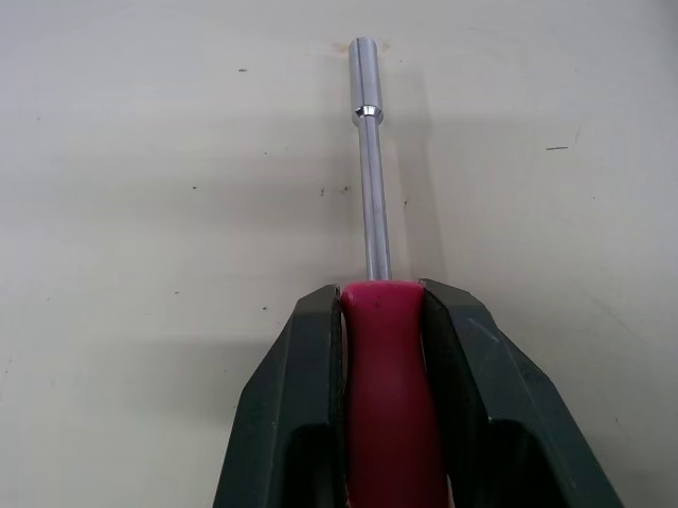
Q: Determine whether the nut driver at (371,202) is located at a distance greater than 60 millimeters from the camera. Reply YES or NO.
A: YES
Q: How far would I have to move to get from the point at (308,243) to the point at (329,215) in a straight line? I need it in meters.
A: About 0.01 meters, straight-line.
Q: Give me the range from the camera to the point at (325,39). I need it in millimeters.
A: It's about 145 millimeters away.
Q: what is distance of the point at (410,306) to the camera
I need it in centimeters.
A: 9 centimeters.
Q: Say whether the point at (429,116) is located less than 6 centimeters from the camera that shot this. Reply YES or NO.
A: NO
